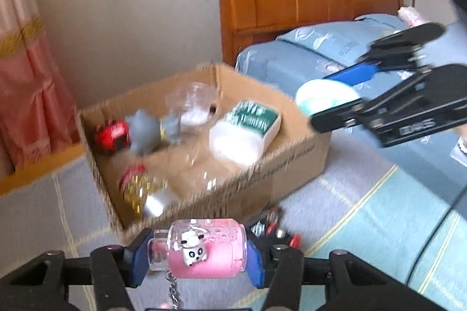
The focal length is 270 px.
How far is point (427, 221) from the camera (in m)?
0.252
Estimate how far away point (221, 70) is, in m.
0.443
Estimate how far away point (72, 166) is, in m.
0.388
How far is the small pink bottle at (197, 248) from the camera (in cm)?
13.7
